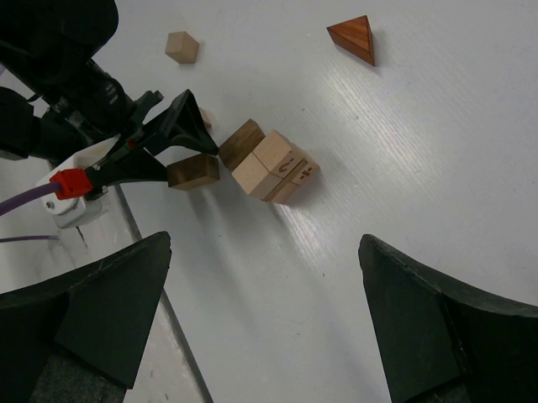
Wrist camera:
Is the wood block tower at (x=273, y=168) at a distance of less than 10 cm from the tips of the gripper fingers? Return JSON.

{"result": false}

